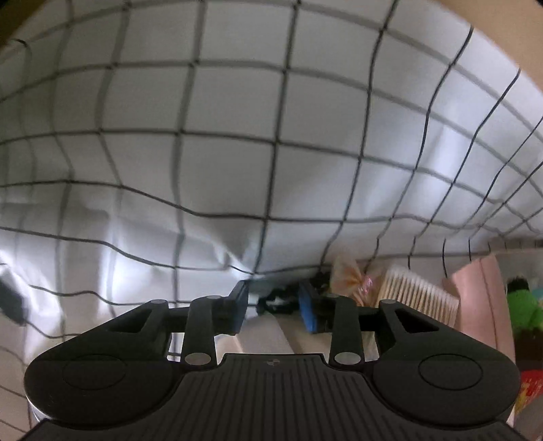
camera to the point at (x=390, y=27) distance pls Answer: 11.3 cm
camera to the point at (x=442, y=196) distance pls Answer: 19.1 cm
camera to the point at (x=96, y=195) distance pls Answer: 14.3 cm
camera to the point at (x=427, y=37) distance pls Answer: 11.2 cm
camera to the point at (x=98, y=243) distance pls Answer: 14.6 cm
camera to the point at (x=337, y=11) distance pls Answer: 10.9 cm
